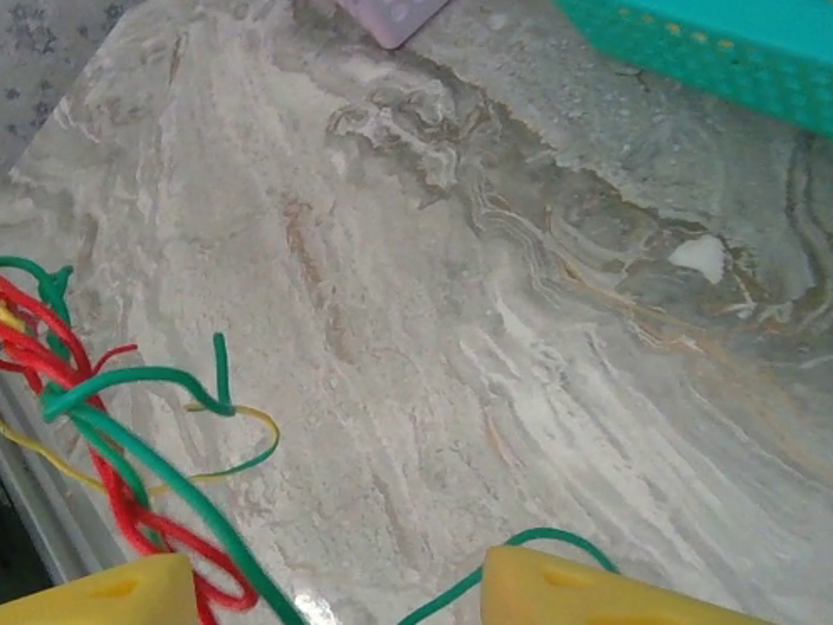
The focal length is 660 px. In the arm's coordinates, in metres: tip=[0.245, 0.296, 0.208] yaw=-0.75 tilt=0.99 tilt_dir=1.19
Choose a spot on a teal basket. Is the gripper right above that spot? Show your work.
Teal basket: pixel (716, 9)
Spot straight below the gripper: (591, 620)
Error right in the image ≈ 0.084 m
Error up in the image ≈ 0.152 m
Image right, in the arm's axes = (cos(yaw), sin(yaw)) = (cos(-0.75), sin(-0.75)) = (0.732, -0.682)
Image up, in the arm's axes = (-sin(yaw), cos(yaw)) = (0.682, 0.732)
Move = error right × image right + error up × image up = 0.084 × (0.732, -0.682) + 0.152 × (0.682, 0.732) = (0.165, 0.054) m
Target = tip + move = (0.245, 0.296) + (0.165, 0.054) = (0.410, 0.350) m
Length of the move = √(0.165² + 0.054²) = 0.174 m
Lined up (within 0.02 m)? 0.174 ≥ 0.02, so no
